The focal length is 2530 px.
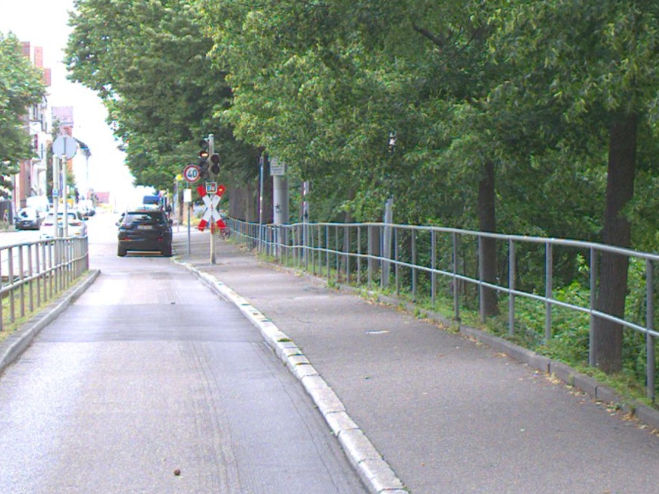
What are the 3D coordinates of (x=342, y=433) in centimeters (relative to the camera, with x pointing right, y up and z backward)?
(8, -117, -1602)

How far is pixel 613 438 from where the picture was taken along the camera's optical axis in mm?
14474

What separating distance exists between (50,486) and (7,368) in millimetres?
6914

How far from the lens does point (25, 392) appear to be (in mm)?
18346

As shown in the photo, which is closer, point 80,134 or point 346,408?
point 346,408

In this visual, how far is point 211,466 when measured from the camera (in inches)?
553

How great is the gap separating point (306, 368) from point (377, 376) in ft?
7.06

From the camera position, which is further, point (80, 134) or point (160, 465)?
point (80, 134)

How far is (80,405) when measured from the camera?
17.6m

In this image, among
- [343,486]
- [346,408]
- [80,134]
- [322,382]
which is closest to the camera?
[343,486]

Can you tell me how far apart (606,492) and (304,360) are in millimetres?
9943

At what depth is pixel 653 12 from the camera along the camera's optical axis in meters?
13.8

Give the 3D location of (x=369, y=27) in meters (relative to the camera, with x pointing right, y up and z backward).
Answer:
(0.35, 1.97, -22.88)

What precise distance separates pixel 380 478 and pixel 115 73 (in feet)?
215

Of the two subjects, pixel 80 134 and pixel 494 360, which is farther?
pixel 80 134

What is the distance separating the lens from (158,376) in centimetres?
1997

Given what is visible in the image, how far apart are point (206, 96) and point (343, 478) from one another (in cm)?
5118

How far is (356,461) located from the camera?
47.5ft

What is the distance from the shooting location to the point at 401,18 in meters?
22.9

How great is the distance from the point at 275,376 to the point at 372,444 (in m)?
5.45

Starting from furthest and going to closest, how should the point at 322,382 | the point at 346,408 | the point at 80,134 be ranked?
the point at 80,134, the point at 322,382, the point at 346,408

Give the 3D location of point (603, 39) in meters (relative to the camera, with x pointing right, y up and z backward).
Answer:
(1.58, 1.19, -14.77)

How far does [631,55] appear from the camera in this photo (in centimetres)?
1376
